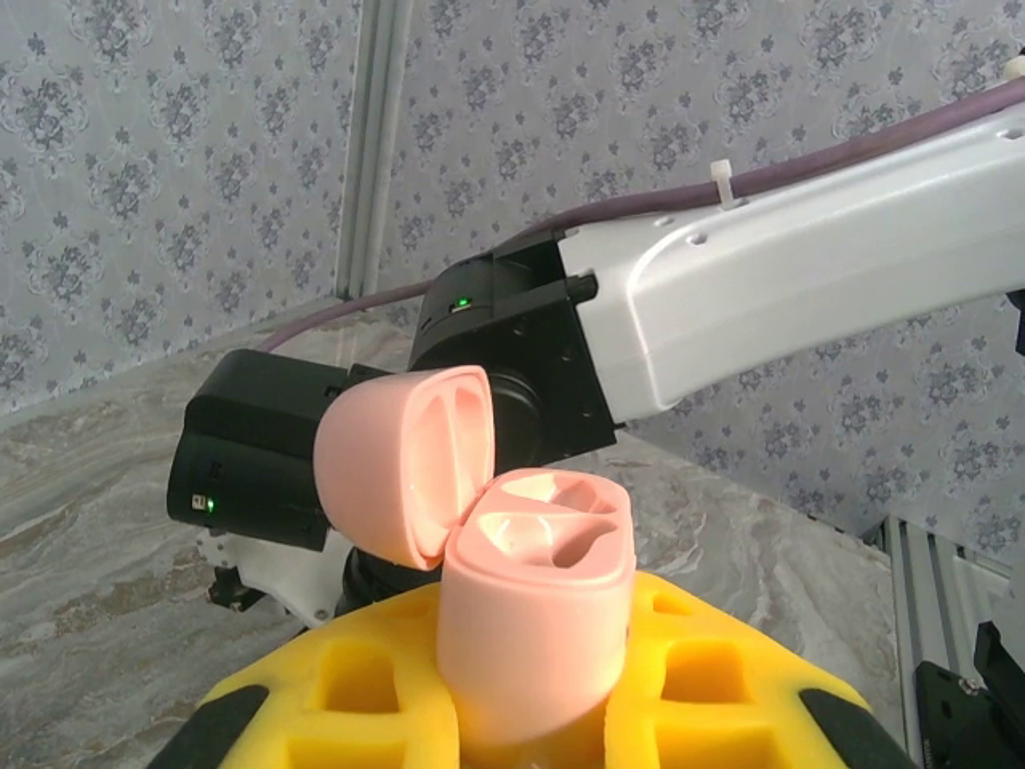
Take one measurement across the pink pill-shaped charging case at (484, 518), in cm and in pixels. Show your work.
Actual size ≈ 3.8 cm
Opposite edges: (403, 375), (600, 721)
Size in the image = √((600 − 403)² + (721 − 375)²) = 398 px
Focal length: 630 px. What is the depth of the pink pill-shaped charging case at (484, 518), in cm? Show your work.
Depth = focal length × actual size / size in the image = 630 × 3.8 / 398 = 6.0 cm
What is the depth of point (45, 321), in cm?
52.2
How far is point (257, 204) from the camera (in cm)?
68.3
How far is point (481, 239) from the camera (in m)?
0.783
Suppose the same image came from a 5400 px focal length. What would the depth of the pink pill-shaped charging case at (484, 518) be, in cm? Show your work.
Depth = focal length × actual size / size in the image = 5400 × 3.8 / 398 = 51.6 cm
